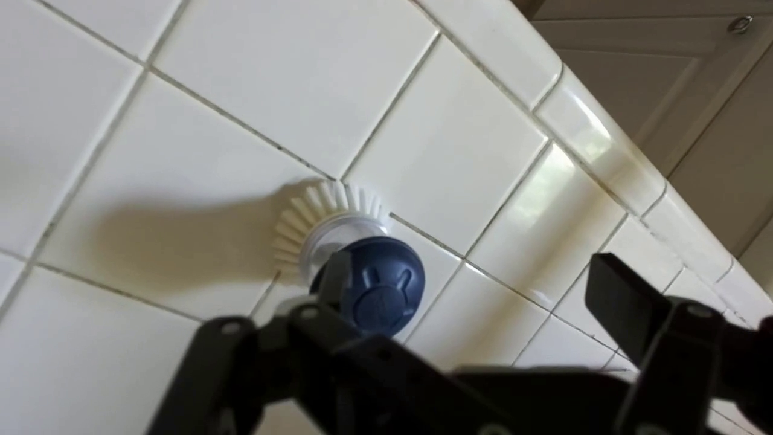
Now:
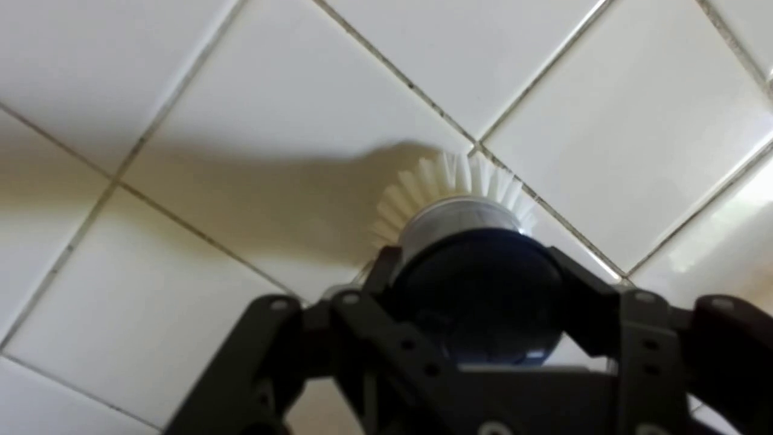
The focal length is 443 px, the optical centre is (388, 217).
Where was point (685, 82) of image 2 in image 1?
[478, 118]
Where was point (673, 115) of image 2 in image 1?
[474, 142]
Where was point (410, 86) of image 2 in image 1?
[279, 148]
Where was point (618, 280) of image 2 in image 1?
[460, 261]
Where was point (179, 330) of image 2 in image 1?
[111, 375]
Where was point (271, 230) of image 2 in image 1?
[182, 276]
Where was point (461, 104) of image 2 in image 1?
[322, 155]
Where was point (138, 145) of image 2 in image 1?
[49, 229]
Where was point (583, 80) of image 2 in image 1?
[407, 126]
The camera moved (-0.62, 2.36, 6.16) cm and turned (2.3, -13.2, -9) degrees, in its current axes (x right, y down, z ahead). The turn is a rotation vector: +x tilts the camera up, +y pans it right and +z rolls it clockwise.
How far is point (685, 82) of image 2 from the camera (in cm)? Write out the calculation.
In image 1: (478, 118)
Lens distortion: small
With the camera's turn undone = (478, 118) rotated by (-2.3, 13.2, 9) degrees = (605, 154)
Parallax in x = 605 − 685 = -80 px
Pixels from centre = 605 − 388 = 217 px
Depth = (focal length × move right − pixels from centre × move ahead) ÷ parallax = (443 × (-0.62) − 217 × 6.16) ÷ (-80) = (-274.66 − 1336.72) ÷ (-80) = -1611.38 ÷ (-80) = 20.1 cm
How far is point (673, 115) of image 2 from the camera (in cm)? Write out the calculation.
In image 1: (474, 142)
Lens distortion: small
With the camera's turn undone = (474, 142) rotated by (-2.3, 13.2, 9) degrees = (596, 179)
Parallax in x = 596 − 673 = -77 px
Pixels from centre = 596 − 388 = 208 px
Depth = (focal length × move right − pixels from centre × move ahead) ÷ parallax = (443 × (-0.62) − 208 × 6.16) ÷ (-77) = (-274.66 − 1281.28) ÷ (-77) = -1555.94 ÷ (-77) = 20.2 cm
